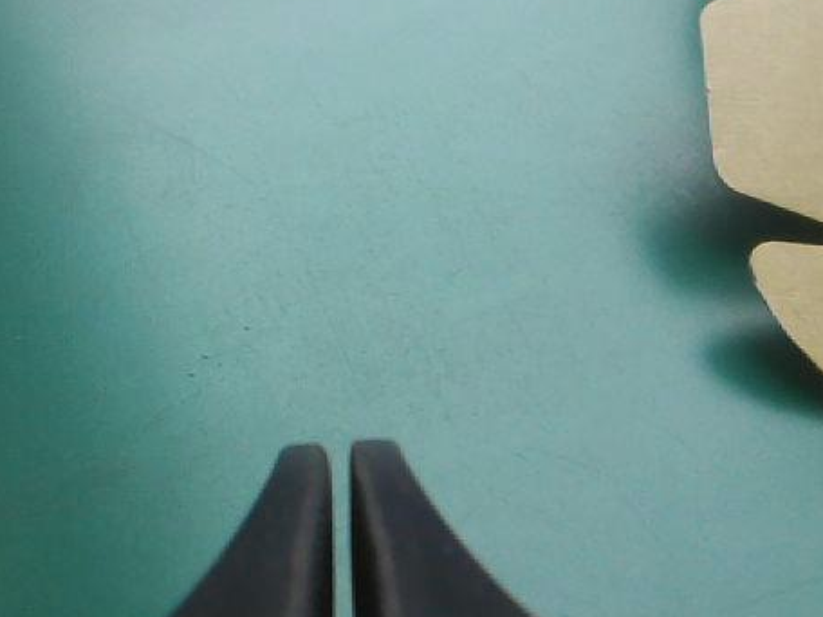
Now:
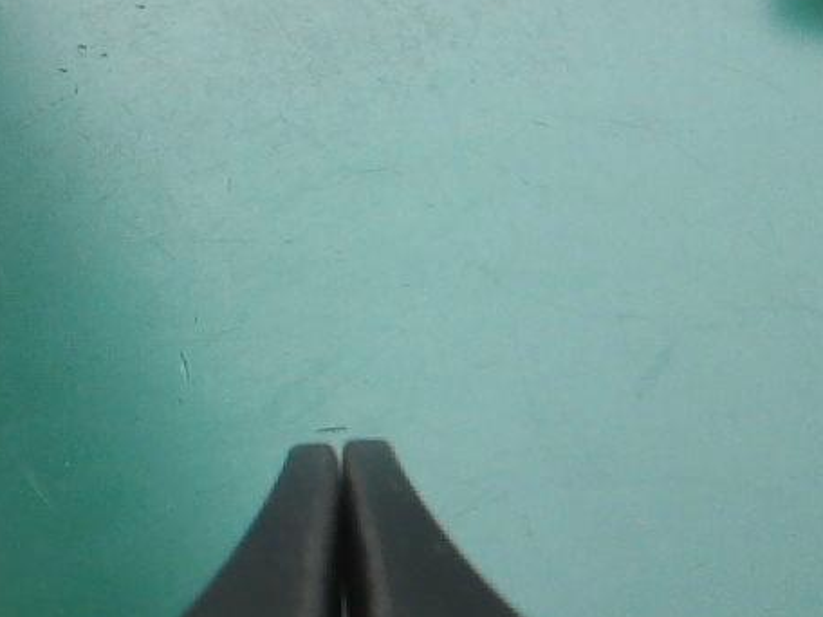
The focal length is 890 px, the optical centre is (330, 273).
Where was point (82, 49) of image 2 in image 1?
[204, 359]
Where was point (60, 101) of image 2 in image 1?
[186, 400]
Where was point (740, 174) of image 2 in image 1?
[654, 512]
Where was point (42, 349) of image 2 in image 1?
[165, 595]
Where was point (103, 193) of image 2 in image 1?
[212, 477]
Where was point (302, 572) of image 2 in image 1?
on the gripper
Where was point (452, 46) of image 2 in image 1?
[462, 384]
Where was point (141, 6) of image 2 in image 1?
[247, 328]
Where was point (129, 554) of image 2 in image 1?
out of view
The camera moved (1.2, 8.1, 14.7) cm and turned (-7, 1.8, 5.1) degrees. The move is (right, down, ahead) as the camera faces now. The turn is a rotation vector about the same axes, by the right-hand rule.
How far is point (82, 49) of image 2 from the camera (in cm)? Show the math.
Match in image 1: (204, 359)
Lens distortion: small
Without the rotation = (204, 359) rotated by (7, -1.8, -5.1) degrees = (179, 262)
Disparity in y = 262 − 49 = 213 px
Pixels from centre = 262 − 273 = -11 px
Depth = (focal length × move down − pixels from centre × move ahead) / disparity = (890 × 8.1 − (-11) × 14.7) / 213 = (7209 − (-161.7)) / 213 = 7370.7 / 213 = 34.6 cm
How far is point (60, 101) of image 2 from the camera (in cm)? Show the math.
Match in image 1: (186, 400)
Lens distortion: small
Without the rotation = (186, 400) rotated by (7, -1.8, -5.1) degrees = (166, 304)
Disparity in y = 304 − 101 = 203 px
Pixels from centre = 304 − 273 = 31 px
Depth = (focal length × move down − pixels from centre × move ahead) / disparity = (890 × 8.1 − 31 × 14.7) / 203 = (7209 − 455.7) / 203 = 6753.3 / 203 = 33.3 cm
